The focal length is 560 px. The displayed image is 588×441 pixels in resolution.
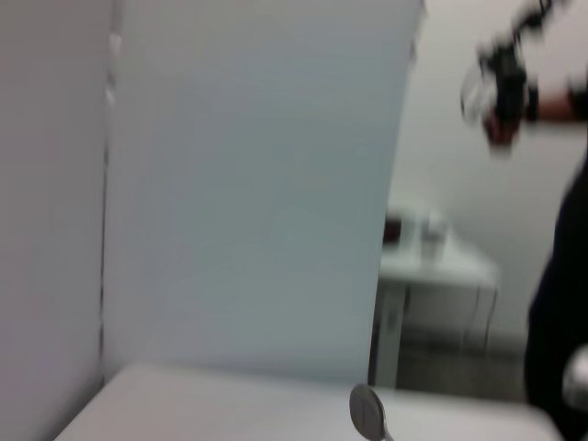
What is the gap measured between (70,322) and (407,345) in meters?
1.903

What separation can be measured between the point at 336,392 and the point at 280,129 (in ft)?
1.154

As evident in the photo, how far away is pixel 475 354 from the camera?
7.652ft

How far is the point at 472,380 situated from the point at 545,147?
933 millimetres

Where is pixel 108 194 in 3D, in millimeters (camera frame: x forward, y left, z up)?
(750, 239, 38)

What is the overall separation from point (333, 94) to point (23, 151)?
352mm

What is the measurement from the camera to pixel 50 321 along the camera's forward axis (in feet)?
2.153

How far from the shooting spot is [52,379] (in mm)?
674

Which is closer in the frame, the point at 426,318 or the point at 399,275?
the point at 399,275

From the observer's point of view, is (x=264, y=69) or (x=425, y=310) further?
(x=425, y=310)

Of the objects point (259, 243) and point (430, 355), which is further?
point (430, 355)

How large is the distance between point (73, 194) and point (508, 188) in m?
1.915

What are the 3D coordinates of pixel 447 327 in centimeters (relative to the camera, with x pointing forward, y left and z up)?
(240.4, -68.3, -44.7)

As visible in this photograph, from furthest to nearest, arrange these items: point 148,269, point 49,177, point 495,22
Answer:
1. point 495,22
2. point 148,269
3. point 49,177

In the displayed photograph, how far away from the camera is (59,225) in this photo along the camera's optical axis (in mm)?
652

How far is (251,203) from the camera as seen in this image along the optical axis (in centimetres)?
74.7

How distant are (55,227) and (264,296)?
294mm

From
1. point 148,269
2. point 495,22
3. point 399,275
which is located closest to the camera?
point 148,269

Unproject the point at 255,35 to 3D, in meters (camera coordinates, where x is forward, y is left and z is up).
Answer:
(0.664, 0.038, 0.222)

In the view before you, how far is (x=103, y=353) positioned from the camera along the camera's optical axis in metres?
0.826

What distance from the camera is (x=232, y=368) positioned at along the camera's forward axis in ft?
2.727

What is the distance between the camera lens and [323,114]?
69.8 centimetres

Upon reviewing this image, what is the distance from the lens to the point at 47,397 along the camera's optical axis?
0.664 metres
